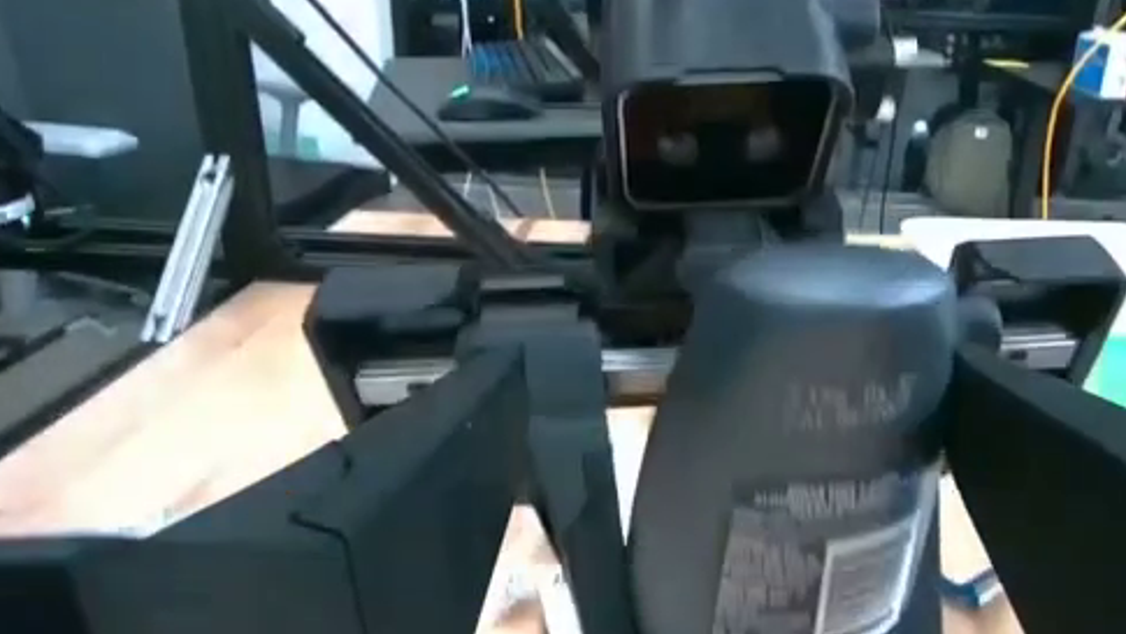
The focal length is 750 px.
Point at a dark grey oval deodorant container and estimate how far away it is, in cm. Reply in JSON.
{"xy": [783, 509], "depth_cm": 9.3}
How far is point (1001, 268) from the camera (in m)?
0.164
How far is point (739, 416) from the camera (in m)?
0.092
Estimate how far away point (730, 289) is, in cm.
9.3
